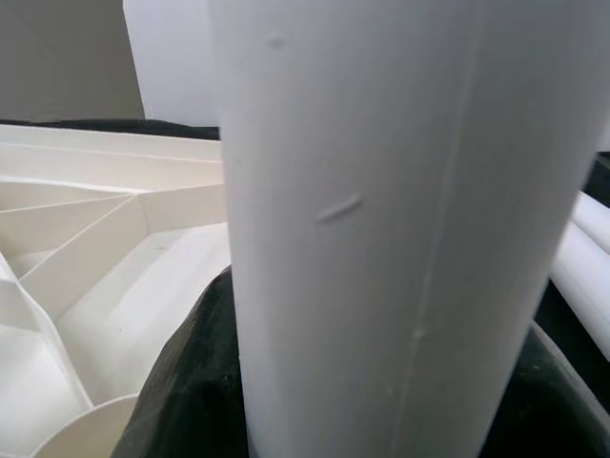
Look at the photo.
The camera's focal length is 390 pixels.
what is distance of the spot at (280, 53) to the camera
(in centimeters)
Maybe 4.4 cm.
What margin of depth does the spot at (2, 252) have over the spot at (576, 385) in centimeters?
Depth difference is 23.8 cm.
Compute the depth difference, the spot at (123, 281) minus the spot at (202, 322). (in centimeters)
by 20.6 cm
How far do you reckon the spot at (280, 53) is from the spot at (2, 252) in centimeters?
About 34.9 cm.
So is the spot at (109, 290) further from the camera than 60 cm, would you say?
no
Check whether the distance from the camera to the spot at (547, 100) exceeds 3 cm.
yes
